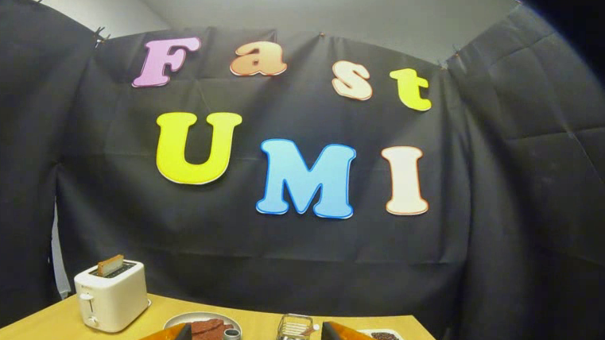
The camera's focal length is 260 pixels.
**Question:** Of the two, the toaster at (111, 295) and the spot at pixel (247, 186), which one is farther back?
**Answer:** the spot at pixel (247, 186)

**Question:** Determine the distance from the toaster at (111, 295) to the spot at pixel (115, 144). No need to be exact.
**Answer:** about 72 centimeters

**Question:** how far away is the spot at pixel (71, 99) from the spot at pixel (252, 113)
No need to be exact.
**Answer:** about 99 centimeters

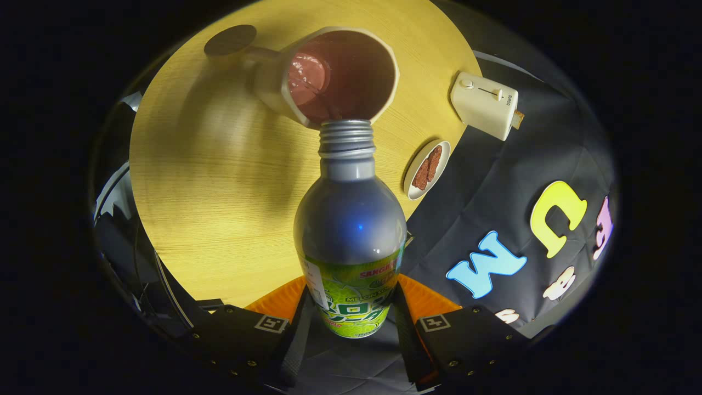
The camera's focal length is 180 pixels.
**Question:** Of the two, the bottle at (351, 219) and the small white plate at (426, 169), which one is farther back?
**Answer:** the small white plate

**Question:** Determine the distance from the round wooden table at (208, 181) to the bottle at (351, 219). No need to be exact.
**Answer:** about 19 centimeters

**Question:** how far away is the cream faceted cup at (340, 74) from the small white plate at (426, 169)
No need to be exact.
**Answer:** about 38 centimeters

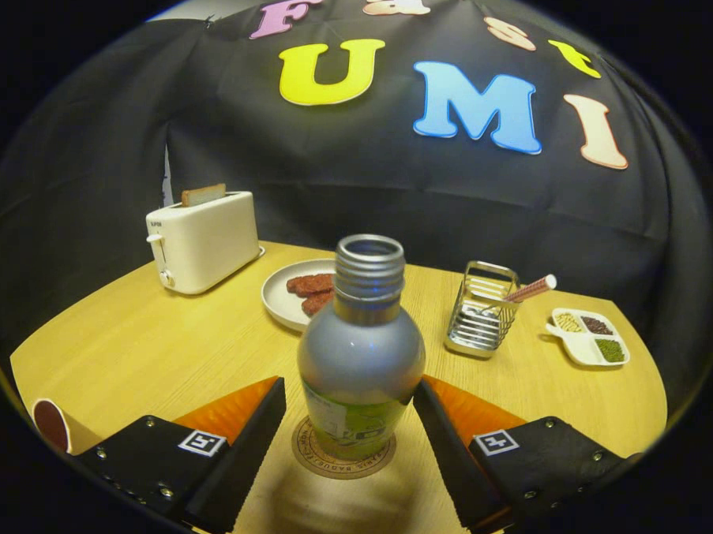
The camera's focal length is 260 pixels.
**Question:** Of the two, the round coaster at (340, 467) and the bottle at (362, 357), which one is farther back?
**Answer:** the round coaster

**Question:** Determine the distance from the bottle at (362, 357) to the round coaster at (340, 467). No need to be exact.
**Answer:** about 14 centimeters

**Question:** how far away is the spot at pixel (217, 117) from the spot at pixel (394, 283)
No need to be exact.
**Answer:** about 94 centimeters

